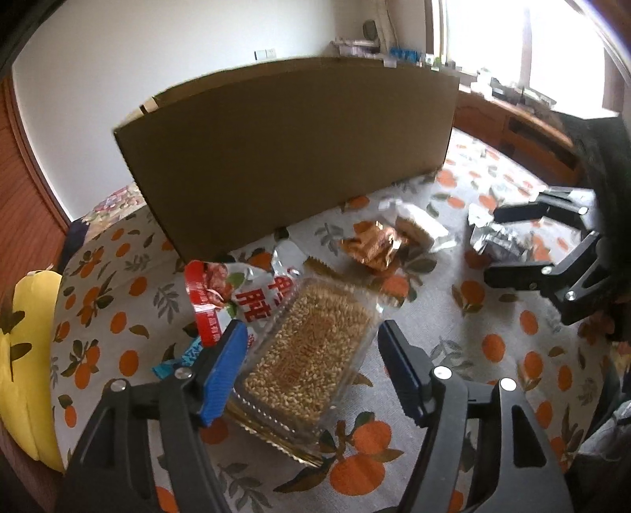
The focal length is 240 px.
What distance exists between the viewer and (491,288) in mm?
145

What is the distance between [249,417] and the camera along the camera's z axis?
91 millimetres

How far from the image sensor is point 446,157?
277 millimetres

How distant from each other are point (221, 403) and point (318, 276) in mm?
87

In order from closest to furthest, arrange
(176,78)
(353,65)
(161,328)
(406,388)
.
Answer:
(406,388)
(353,65)
(161,328)
(176,78)

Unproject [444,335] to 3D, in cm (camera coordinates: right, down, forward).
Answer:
(8.0, 4.5, 12.9)

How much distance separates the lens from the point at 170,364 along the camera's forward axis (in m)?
0.113

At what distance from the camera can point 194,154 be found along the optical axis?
0.116 meters

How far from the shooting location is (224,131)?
4.55 inches

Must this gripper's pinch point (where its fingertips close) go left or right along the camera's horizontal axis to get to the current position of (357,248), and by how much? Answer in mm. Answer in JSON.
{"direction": "right", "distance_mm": 27}

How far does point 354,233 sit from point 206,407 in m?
0.159

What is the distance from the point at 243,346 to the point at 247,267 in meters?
0.058

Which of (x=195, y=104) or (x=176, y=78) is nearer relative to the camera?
(x=195, y=104)

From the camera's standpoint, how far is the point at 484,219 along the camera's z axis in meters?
0.186

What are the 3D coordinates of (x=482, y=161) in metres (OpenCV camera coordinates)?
(0.251, -0.149, 0.275)

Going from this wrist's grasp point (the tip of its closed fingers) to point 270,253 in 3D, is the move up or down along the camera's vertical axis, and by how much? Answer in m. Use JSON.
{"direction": "up", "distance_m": 0.041}

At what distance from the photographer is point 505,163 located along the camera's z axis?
0.917ft

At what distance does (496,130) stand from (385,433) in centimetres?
145.0

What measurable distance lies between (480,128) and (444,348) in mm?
1424

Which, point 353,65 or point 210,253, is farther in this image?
point 210,253

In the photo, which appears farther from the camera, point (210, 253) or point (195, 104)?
point (210, 253)

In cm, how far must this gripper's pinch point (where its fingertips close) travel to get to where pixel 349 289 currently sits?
2.8

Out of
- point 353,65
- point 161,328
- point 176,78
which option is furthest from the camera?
point 176,78

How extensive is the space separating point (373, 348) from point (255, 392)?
2.73 inches

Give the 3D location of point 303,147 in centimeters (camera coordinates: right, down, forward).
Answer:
(-0.7, -7.7, 15.1)

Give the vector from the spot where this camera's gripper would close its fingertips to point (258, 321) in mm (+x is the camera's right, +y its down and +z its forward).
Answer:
(-30, -1, 0)

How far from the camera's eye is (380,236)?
15.2 centimetres
